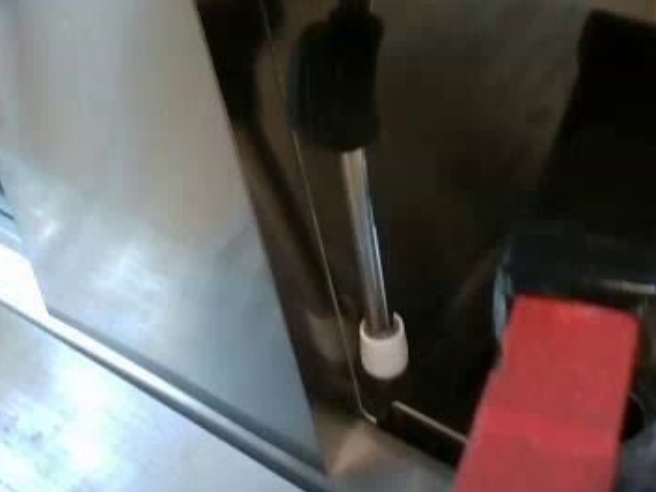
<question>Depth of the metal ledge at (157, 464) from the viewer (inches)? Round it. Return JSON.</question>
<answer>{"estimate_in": 13}</answer>
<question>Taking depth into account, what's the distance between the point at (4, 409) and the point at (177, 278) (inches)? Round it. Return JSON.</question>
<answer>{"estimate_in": 3}</answer>
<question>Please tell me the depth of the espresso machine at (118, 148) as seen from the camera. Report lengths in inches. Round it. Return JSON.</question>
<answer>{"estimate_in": 11}</answer>
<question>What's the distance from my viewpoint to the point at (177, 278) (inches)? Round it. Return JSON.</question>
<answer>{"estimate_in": 12}</answer>
